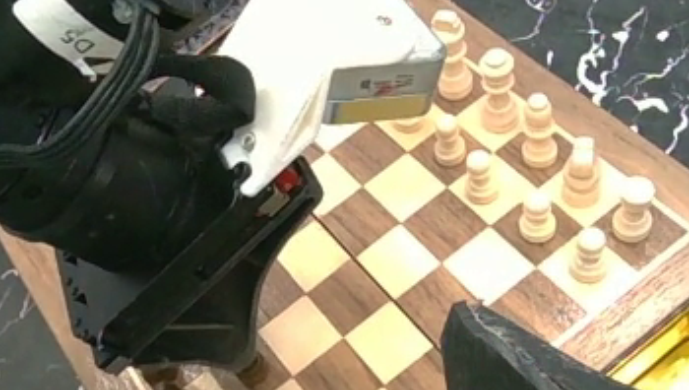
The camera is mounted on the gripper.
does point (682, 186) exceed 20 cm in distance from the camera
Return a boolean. true
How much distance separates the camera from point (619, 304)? 37.9 cm or so.
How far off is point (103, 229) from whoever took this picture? Roughly 25.5 cm from the viewpoint.
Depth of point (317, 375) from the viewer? I'd say 38.7 cm.
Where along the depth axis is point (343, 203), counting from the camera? 43.5 cm, roughly.
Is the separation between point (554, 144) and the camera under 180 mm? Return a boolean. false
